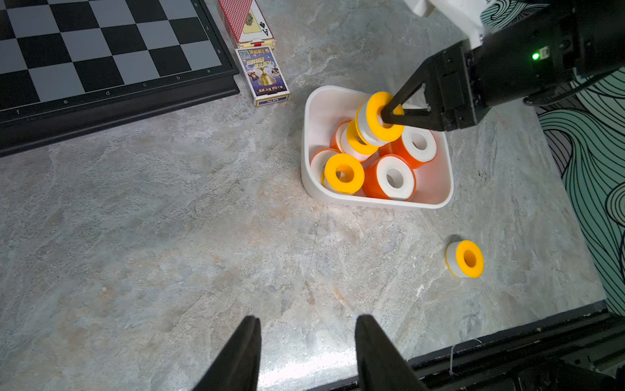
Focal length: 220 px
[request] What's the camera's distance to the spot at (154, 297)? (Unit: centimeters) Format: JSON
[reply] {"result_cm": 25.6}
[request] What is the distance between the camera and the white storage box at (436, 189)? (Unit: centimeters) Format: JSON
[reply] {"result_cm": 36.7}
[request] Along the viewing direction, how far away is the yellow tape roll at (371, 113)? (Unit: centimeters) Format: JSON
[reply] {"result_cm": 28.3}
